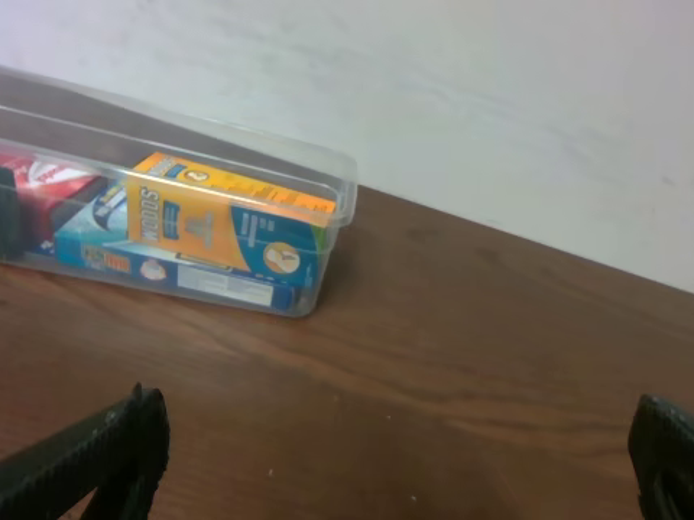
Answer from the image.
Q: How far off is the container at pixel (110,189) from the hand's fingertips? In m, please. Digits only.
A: 0.290
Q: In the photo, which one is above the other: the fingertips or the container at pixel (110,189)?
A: the container at pixel (110,189)
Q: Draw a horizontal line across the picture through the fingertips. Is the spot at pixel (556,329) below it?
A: no
